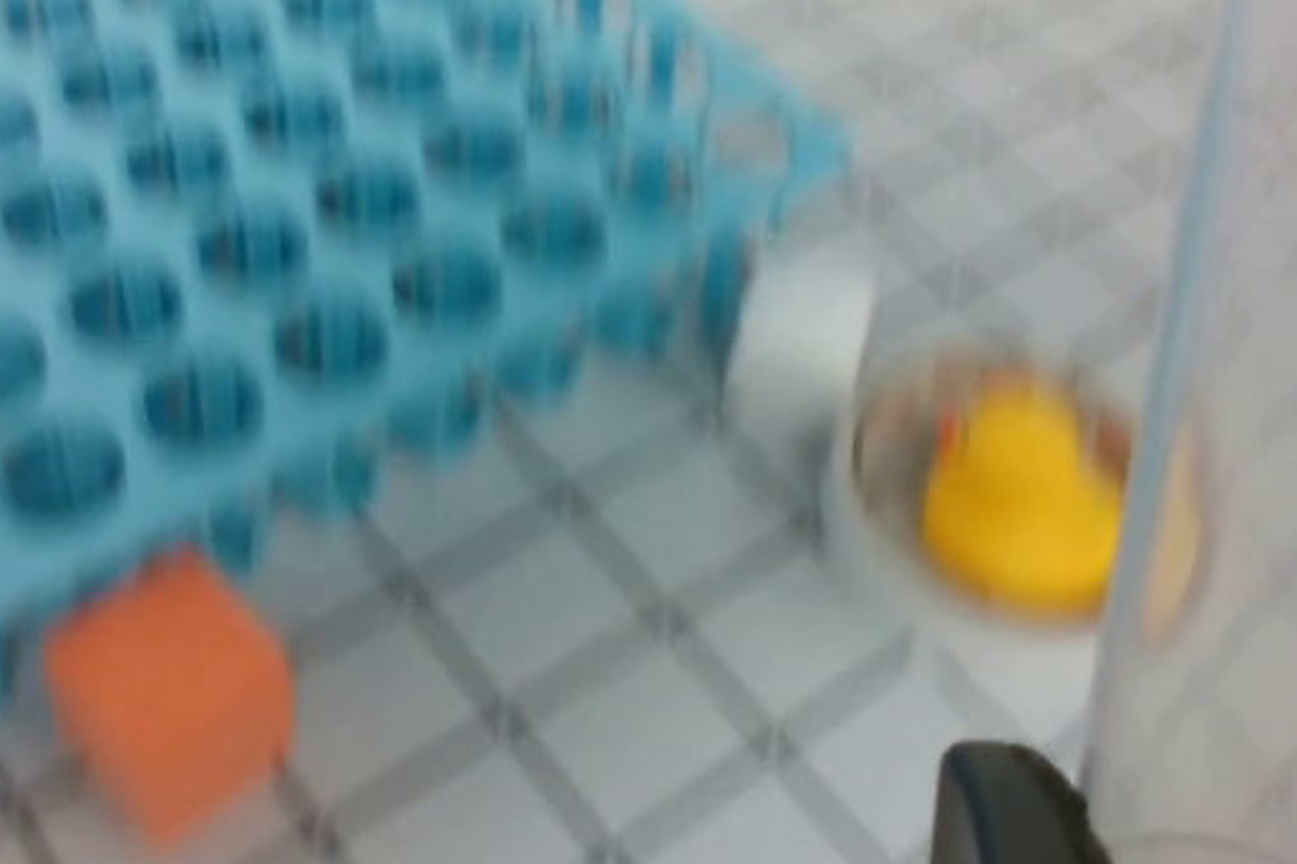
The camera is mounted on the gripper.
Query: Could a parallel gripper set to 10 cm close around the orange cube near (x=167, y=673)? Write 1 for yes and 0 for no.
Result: 1
